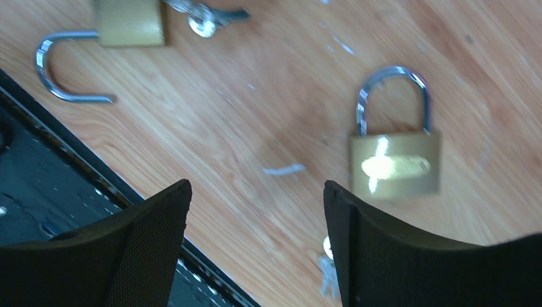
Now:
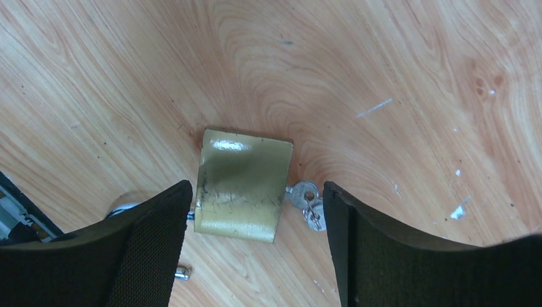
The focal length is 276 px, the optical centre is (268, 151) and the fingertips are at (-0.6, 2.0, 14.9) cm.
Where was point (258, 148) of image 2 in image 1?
out of view
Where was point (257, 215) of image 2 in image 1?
[141, 14]
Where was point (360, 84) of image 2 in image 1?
out of view
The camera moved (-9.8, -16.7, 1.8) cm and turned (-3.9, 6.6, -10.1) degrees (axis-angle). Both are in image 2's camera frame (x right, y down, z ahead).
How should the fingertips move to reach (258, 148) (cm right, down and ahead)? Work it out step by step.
In image 1: out of view, so can't triangulate
Estimated depth ≈ 15.1 cm
Right of the camera = (x - centre x) * depth / focal length = (258 - 268) * 15.1 / 276 = -0.5 cm
Down from the camera = (y - centre y) * depth / focal length = (148 - 151) * 15.1 / 276 = -0.2 cm
From the fingertips = (right, down, depth) - fingertips = (-0.5, -0.2, 15.1) - (-0.6, 2.0, 14.9) = (0.1, -2.2, 0.2) cm
Would the fingertips close on that exact spot? no
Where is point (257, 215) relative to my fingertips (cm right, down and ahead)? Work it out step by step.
In image 1: (141, 14)
Lens distortion: small
Without the rotation = (141, 14) rotated by (3.9, -6.6, 10.1) degrees = (125, -45)
Disparity in y = -45 - 215 = -260 px
Pixels from centre = -45 - 151 = -196 px
Depth = (focal length * move down - pixels from centre * move ahead) / disparity = (276 * (-16.7) - (-196) * 1.8) / (-260) = (-4609.2 - (-352.8)) / (-260) = -4256.4 / (-260) = 16.4 cm
Right of the camera = (x - centre x) * depth / focal length = (257 - 268) * 16.4 / 276 = -0.7 cm
Down from the camera = (y - centre y) * depth / focal length = (215 - 151) * 16.4 / 276 = 3.8 cm
From the fingertips = (right, down, depth) - fingertips = (-0.7, 3.8, 16.4) - (-0.6, 2.0, 14.9) = (-0.1, 1.8, 1.5) cm
Would the fingertips close on that exact spot? no
